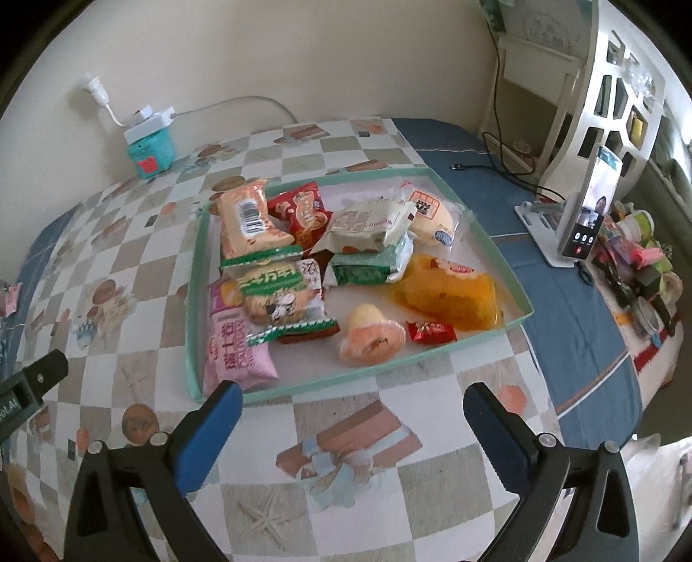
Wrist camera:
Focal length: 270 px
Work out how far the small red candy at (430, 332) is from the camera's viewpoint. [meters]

roughly 0.199 m

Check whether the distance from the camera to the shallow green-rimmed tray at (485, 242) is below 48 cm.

yes

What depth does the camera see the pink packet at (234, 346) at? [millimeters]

roughly 173 mm

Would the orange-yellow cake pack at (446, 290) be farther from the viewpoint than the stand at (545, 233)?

no

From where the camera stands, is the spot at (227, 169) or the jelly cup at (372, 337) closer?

the jelly cup at (372, 337)

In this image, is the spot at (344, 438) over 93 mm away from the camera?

yes

